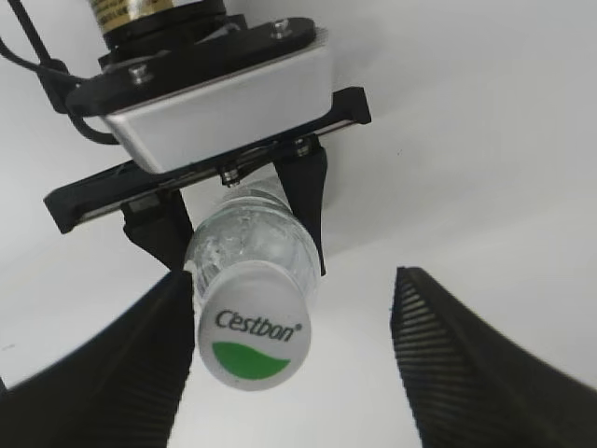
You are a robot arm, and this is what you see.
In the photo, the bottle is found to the left of the gripper.
